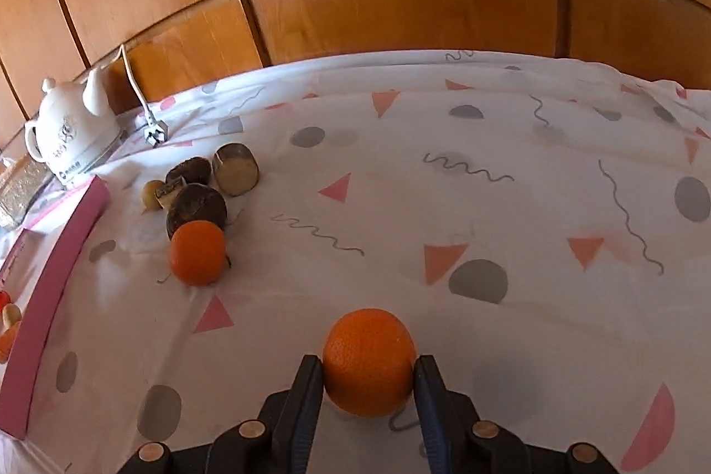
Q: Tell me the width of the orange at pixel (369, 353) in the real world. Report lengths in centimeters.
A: Roughly 3.2 centimeters.
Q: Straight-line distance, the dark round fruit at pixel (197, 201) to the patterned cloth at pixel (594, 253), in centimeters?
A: Straight line: 25.2 centimeters.
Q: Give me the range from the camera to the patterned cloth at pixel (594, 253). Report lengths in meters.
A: Maybe 0.158 meters.
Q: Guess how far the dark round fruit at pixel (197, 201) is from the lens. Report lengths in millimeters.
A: Its depth is about 211 millimeters.
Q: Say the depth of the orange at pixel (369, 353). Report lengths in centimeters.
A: The camera is 11.1 centimeters from the orange at pixel (369, 353).
